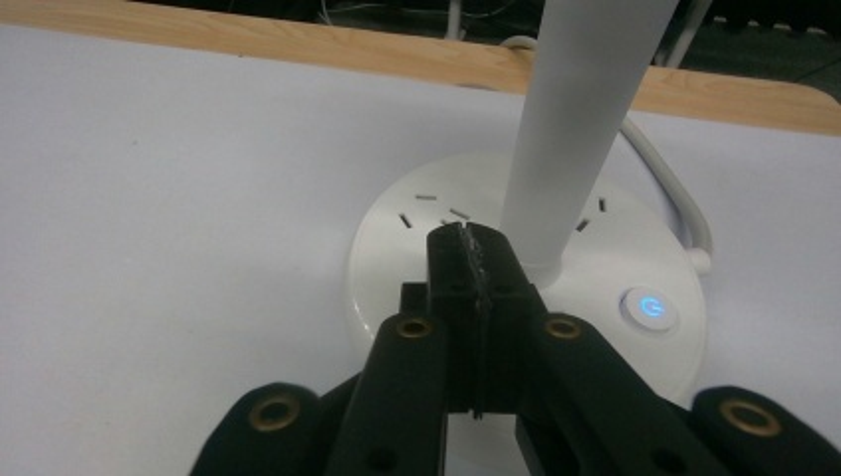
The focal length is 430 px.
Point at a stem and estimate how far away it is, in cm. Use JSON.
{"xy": [580, 127], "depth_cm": 9.3}
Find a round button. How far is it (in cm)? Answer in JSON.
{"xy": [647, 308], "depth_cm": 13.2}
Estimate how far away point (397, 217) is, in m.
0.156
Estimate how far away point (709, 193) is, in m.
0.213
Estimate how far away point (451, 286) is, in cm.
8.0
